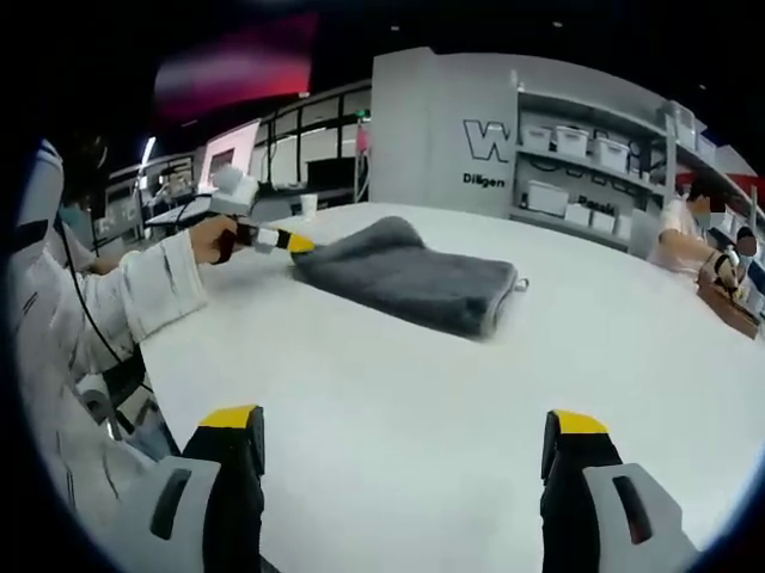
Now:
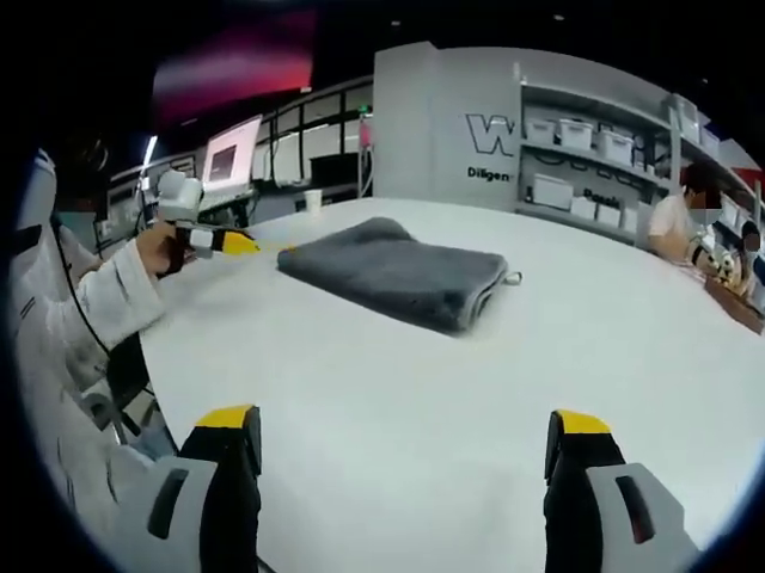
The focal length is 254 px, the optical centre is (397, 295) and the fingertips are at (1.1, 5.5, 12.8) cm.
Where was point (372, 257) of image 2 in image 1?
[387, 263]
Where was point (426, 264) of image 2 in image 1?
[440, 271]
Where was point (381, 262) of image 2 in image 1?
[397, 268]
